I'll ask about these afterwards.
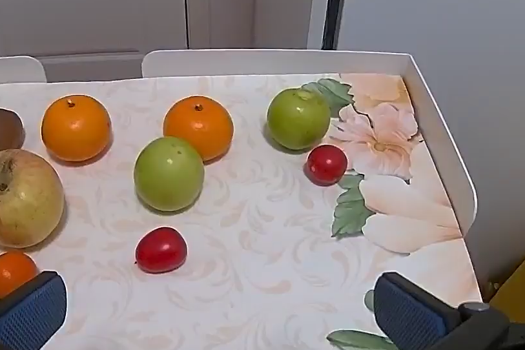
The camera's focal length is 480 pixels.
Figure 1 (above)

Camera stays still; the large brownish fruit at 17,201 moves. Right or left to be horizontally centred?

Right

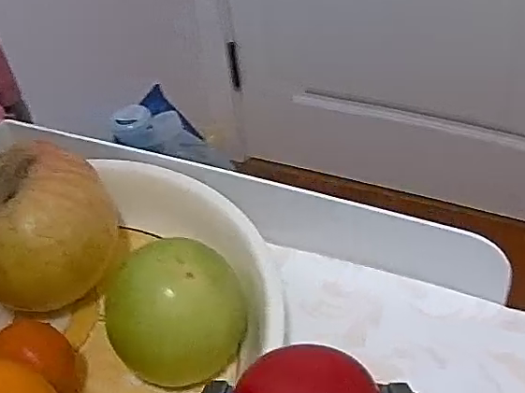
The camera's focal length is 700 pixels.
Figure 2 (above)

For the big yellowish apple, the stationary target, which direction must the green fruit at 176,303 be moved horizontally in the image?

Left

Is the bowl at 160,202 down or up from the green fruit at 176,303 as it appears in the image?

Up

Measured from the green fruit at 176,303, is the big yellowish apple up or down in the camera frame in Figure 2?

Up

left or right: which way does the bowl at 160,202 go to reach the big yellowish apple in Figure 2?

Left

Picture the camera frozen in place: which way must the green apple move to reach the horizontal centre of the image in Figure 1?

Right

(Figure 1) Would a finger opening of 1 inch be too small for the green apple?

Yes

